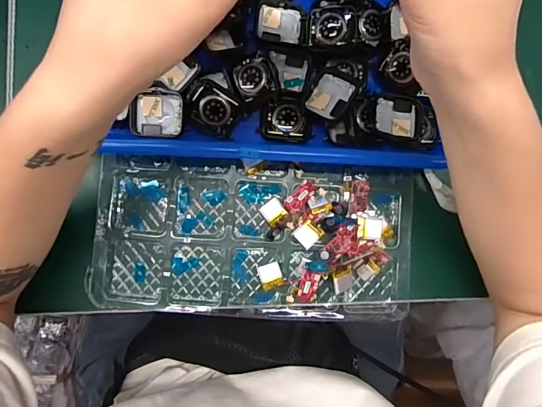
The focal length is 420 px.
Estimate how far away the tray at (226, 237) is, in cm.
35.0
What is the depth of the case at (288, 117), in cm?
34.2
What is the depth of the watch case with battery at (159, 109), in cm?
32.5
